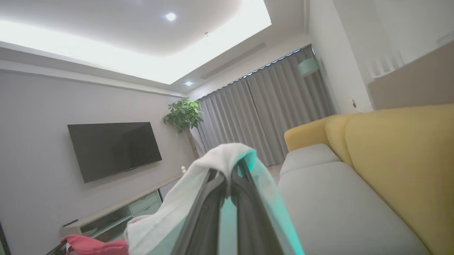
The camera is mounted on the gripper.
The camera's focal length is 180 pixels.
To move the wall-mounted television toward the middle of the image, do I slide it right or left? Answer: right
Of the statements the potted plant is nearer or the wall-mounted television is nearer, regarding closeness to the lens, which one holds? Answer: the wall-mounted television is nearer
